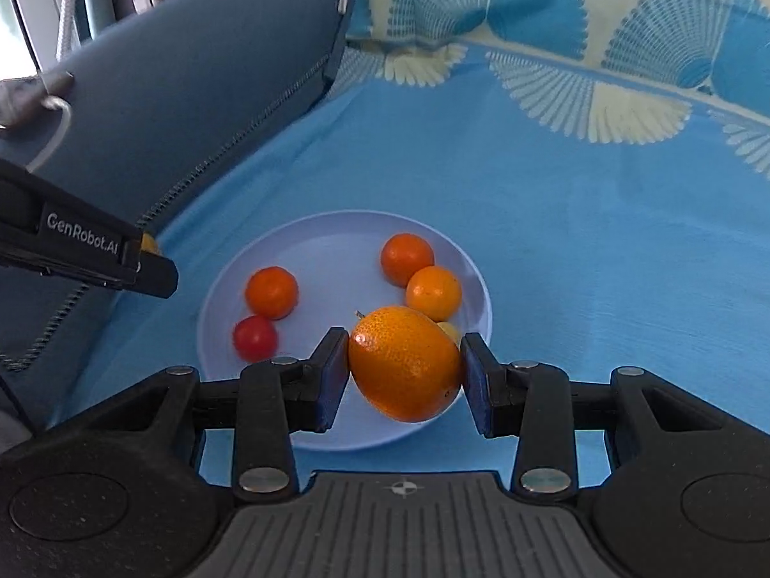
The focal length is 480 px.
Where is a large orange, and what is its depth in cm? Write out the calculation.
Location: (434, 289)
Opposite edges: (411, 278), (459, 305)
Span in the image = sqrt((459 - 411)**2 + (305 - 278)**2) = 55 px
Real span ~ 3.6 cm
Depth = focal length * real span / span in the image = 480 * 3.6 / 55 = 31.4 cm
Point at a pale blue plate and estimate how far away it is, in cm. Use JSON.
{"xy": [331, 252], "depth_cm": 36.5}
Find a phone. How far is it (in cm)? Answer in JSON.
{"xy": [11, 101], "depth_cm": 27.9}
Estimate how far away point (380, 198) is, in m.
0.42
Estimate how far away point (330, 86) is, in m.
0.60
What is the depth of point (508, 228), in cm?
38.7
